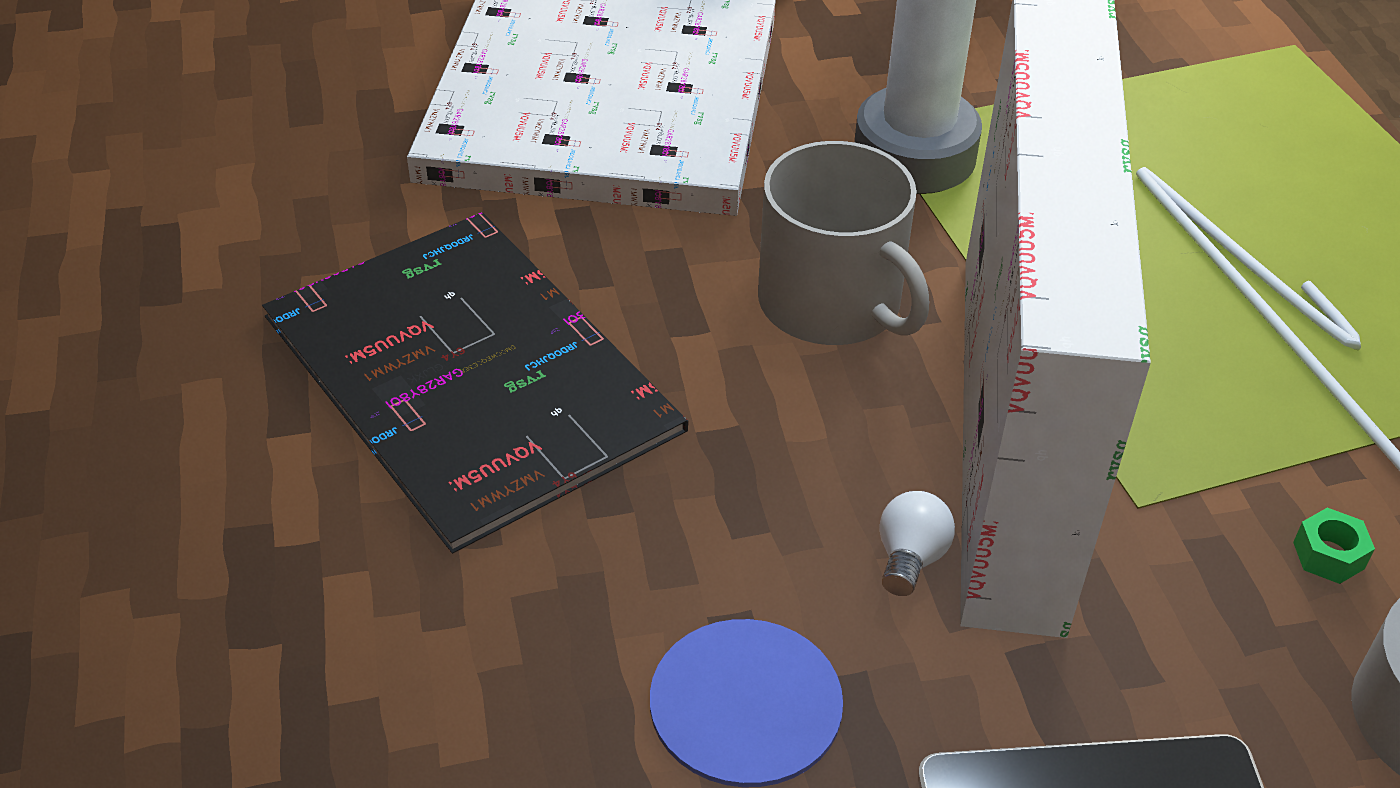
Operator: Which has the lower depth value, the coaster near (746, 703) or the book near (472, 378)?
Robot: The coaster is nearer the lens.
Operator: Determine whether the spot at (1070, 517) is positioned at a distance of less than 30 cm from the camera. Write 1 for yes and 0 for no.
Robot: 0
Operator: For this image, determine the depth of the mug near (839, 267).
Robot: The depth is 90.3 cm.
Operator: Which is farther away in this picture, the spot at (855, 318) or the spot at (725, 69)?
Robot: Looks like the spot at (725, 69).
